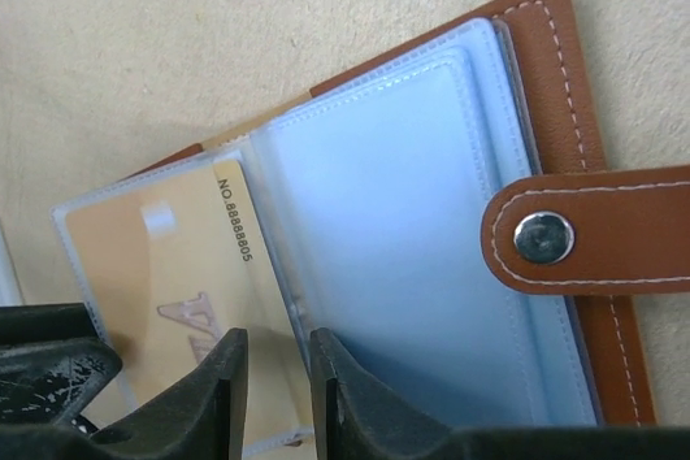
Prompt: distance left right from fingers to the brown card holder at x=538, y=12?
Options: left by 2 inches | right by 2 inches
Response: right by 2 inches

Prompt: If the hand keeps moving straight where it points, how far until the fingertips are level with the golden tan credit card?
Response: 1 inch.

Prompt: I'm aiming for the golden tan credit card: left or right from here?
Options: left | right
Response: left

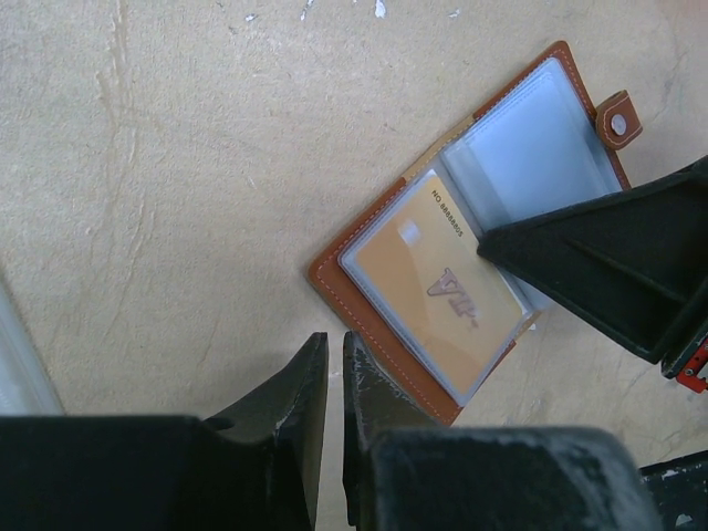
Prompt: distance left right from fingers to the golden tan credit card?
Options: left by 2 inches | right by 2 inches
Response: right by 2 inches

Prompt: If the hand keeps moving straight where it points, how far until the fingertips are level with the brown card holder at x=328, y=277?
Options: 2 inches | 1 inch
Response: 1 inch

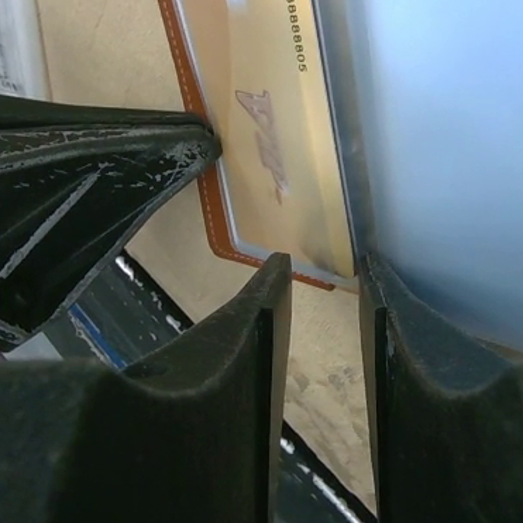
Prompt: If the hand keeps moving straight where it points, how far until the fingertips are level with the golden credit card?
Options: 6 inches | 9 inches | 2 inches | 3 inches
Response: 2 inches

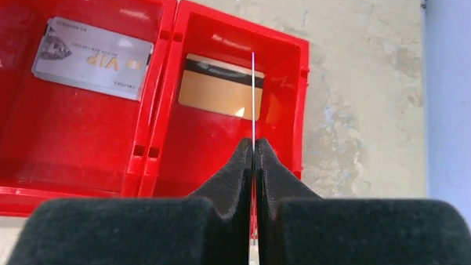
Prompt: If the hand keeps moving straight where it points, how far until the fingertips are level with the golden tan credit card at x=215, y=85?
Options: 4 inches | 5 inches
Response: 5 inches

